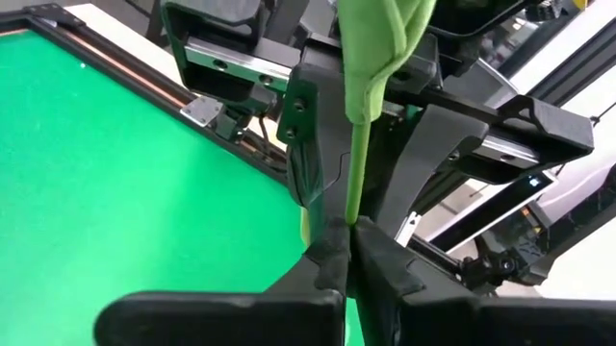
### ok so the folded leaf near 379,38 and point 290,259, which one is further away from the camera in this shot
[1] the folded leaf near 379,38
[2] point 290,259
[2]

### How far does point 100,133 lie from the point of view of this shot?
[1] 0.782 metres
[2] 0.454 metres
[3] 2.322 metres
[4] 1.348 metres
[2]

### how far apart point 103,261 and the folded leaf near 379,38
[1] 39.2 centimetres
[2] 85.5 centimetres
[1]

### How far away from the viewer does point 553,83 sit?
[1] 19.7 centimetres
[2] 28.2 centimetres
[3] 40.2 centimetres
[3]

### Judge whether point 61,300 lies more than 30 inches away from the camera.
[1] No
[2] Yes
[1]

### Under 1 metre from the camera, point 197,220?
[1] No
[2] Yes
[2]

